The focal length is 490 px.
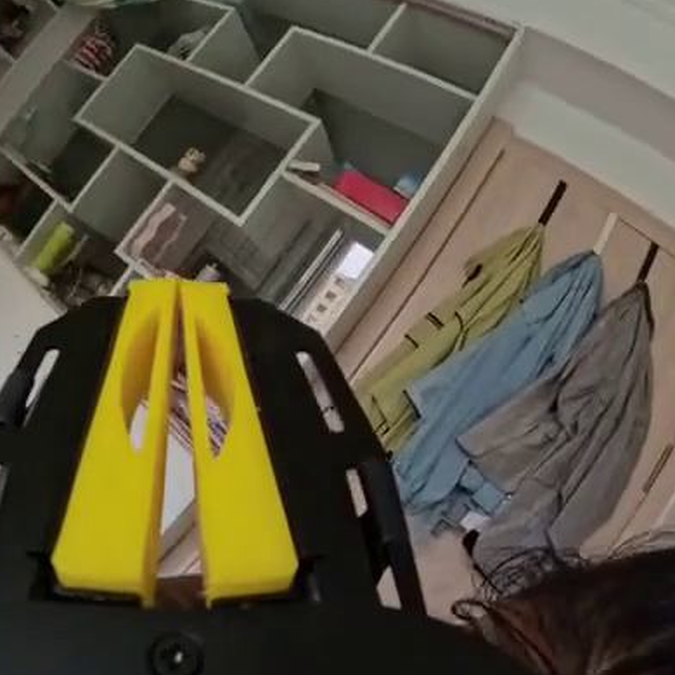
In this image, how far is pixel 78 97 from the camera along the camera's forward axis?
9.988 ft

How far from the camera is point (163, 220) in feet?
8.806

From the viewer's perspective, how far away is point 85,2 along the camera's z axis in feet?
8.600

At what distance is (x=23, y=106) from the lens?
279.9 cm

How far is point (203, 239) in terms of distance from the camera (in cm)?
288.9

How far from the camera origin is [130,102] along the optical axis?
10.049 feet

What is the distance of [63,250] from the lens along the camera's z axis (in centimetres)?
273.0
